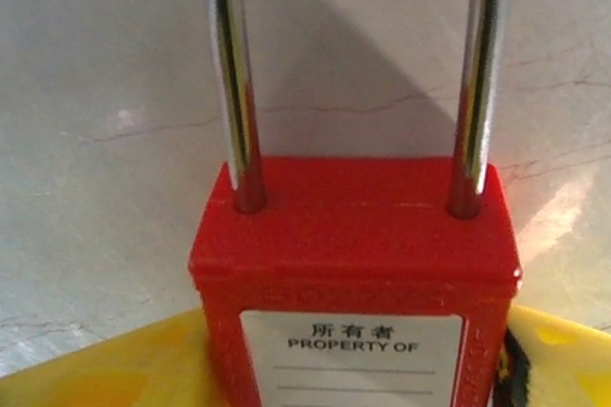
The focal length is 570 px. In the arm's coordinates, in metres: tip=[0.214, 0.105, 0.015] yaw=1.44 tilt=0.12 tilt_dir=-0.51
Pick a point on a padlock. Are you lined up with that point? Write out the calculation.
Padlock: pixel (355, 293)
Spot straight below the gripper: (359, 336)
Error right in the image ≈ 0.000 m
Error up in the image ≈ 0.027 m
Image right, in the arm's axes = (cos(yaw), sin(yaw)) = (cos(1.44), sin(1.44)) = (0.130, 0.991)
Image up, in the arm's axes = (-sin(yaw), cos(yaw)) = (-0.991, 0.130)
Move = error right * image right + error up * image up = 0.000 * (0.130, 0.991) + 0.027 * (-0.991, 0.130) = (-0.027, 0.004) m
Goal = tip + move = (0.214, 0.105) + (-0.027, 0.004) = (0.187, 0.109) m
Distance to move = sqrt((-0.027)^2 + 0.004^2) = 0.027 m
Lined up (within 0.02 m)? 0.027 >= 0.02, so no
